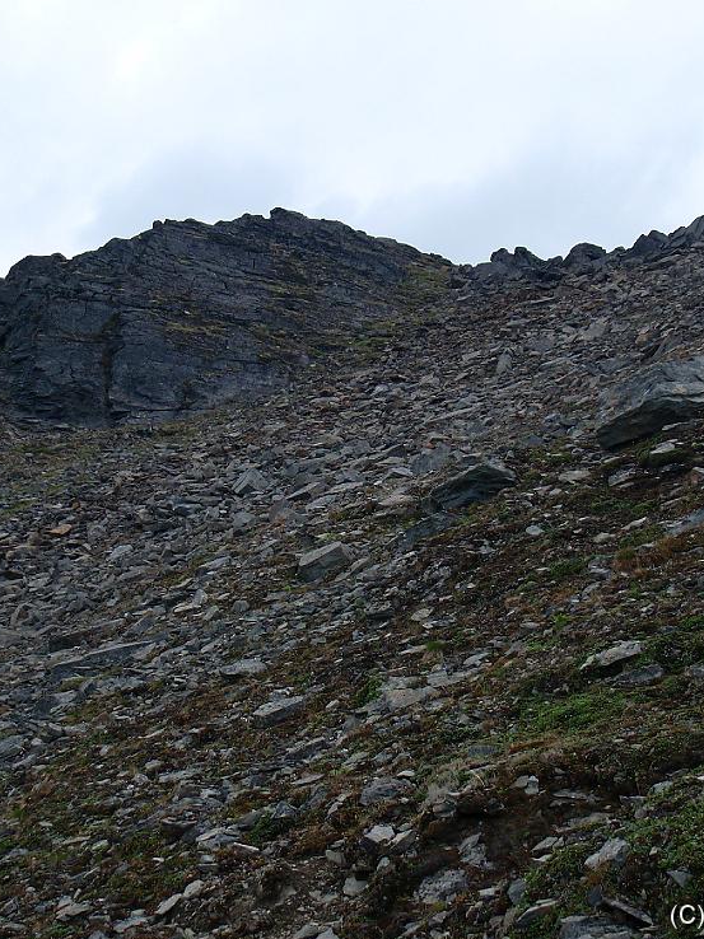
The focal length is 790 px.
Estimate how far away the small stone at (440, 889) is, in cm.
604.7
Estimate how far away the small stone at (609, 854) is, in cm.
535.2
